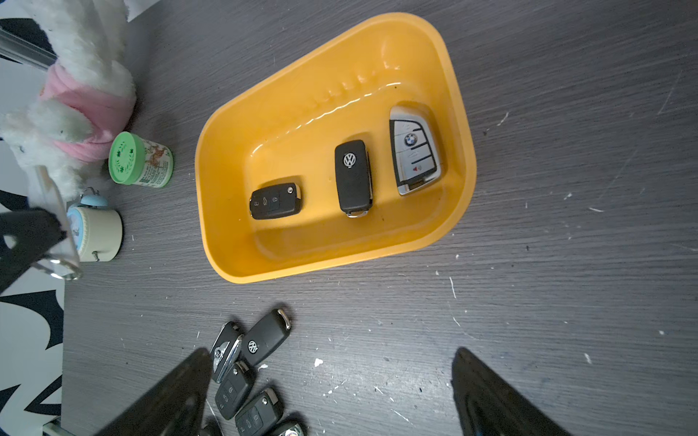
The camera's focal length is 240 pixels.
1. If a tag for the gripper must sit beside it facing away from the black flip key seen at (275, 201), should it go on the gripper's right or left side?
right
2. With x set to the black flip key seen at (275, 201)'s center column, would img[:, :x] contain the silver-edged fob seen at (414, 150)'s center?
no
